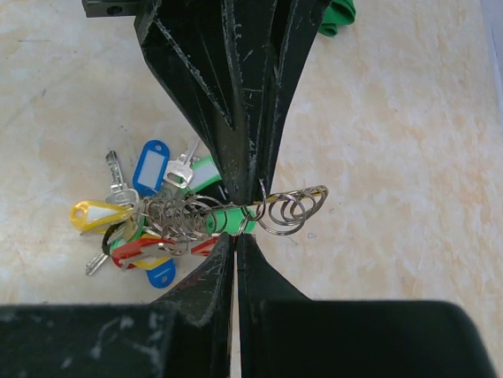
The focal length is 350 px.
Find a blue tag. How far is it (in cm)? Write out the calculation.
Location: (154, 158)
Edge pixels: (142, 196), (160, 140)
Apparent size = sqrt((160 - 142)^2 + (196 - 140)^2) = 59 px
Physical size ≈ 4.8 cm
Depth = focal length * physical size / apparent size = 350 * 4.8 / 59 = 28.5 cm
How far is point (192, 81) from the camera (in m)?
0.15
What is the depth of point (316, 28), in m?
0.12
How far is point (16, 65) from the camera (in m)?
0.25
